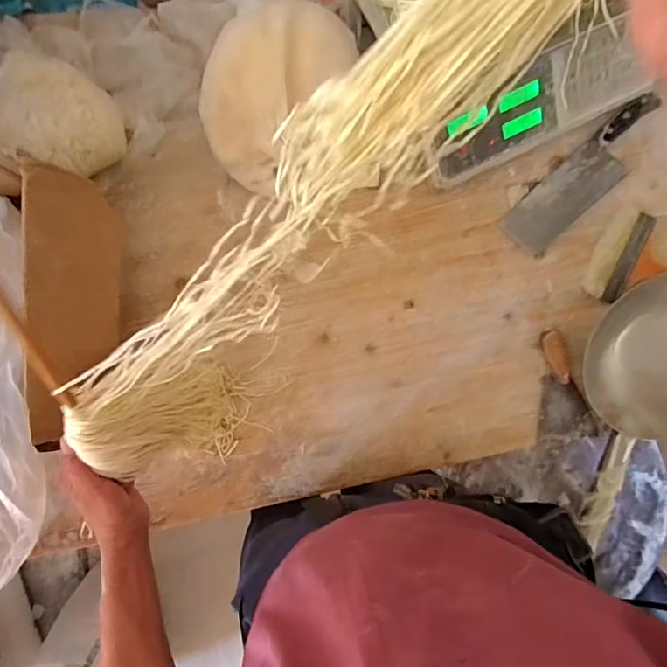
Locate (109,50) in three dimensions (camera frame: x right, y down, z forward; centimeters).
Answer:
(-30.6, -38.3, 68.0)

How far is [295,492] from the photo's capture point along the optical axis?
29.54 inches

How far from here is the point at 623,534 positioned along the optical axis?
1107mm

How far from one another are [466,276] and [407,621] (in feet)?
1.796

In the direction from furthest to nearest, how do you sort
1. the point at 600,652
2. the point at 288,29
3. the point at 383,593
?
the point at 288,29 → the point at 383,593 → the point at 600,652

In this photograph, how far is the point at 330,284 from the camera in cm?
74.4

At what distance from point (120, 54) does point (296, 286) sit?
39.3cm

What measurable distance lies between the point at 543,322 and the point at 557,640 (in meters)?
0.567

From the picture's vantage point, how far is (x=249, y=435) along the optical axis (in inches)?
29.25

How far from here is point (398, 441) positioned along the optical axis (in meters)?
0.764

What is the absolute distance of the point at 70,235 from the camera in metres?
0.544

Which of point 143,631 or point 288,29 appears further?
point 288,29

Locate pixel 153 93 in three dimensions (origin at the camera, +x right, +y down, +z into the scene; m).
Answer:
(-0.254, -0.333, 0.703)

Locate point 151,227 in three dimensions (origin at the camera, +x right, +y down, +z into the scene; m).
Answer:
(-0.266, -0.153, 0.717)

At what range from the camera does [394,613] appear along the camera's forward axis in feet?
1.047

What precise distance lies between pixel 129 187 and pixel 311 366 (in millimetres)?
369

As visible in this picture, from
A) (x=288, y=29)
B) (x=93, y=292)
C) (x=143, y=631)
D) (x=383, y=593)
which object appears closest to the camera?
(x=383, y=593)

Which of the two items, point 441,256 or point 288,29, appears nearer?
point 288,29

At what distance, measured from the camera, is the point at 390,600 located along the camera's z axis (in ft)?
1.104

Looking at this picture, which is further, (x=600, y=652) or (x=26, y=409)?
(x=26, y=409)

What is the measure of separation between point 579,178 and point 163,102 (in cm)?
59.5

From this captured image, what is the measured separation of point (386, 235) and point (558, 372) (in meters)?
0.315

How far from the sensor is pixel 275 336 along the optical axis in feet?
2.431
